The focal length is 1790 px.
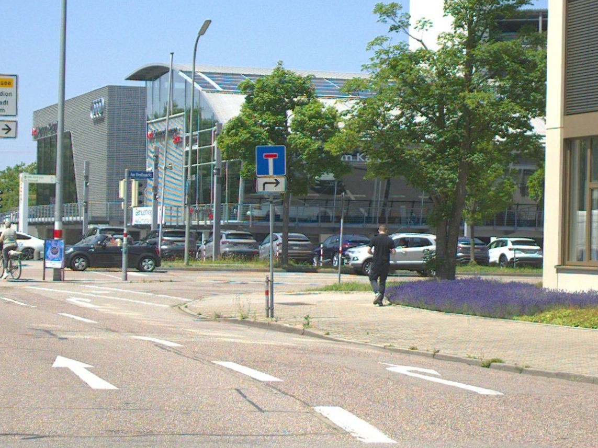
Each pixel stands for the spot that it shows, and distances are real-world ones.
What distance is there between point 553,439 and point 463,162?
4032 centimetres

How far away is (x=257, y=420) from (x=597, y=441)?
8.72 feet

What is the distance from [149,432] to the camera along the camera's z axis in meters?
13.0

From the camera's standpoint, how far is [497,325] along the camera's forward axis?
31.4 meters

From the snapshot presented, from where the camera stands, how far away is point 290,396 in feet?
53.4

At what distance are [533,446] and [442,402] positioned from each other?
3568mm

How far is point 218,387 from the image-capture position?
56.2 feet

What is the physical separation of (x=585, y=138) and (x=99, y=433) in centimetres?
3077

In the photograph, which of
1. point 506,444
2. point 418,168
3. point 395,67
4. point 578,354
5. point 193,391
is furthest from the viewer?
point 395,67

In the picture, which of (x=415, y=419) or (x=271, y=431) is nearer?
(x=271, y=431)

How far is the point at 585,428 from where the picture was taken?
1427 centimetres

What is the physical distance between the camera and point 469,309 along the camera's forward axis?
37.4 meters

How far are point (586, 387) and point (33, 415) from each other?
7021 mm

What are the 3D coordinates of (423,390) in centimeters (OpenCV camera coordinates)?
(122, 162, 1758)

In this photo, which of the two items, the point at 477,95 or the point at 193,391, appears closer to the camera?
the point at 193,391

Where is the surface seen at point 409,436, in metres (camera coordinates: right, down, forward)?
(0.81, 1.55, 13.14)

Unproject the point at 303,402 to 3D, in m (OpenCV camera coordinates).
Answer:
(0.04, 1.56, 15.78)

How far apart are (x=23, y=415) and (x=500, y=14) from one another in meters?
41.9

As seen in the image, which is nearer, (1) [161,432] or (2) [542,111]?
(1) [161,432]

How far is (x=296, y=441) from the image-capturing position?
12.6 metres

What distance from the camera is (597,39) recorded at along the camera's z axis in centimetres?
4163

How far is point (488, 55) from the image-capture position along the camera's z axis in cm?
5401

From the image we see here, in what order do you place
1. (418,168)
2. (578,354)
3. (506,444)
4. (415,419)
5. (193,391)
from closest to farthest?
(506,444) < (415,419) < (193,391) < (578,354) < (418,168)
